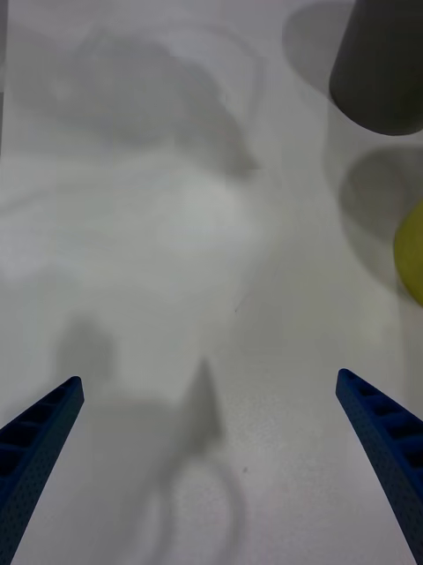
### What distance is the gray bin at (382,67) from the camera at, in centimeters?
That's 40.0 centimeters.

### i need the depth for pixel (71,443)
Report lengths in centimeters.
The camera is 28.2 centimeters from pixel (71,443).

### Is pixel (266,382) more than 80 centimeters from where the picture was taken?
No.

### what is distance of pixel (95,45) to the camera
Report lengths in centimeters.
About 45.8 centimeters.

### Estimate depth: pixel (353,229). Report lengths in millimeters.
It's about 402 millimeters away.

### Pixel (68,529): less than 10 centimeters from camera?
No.

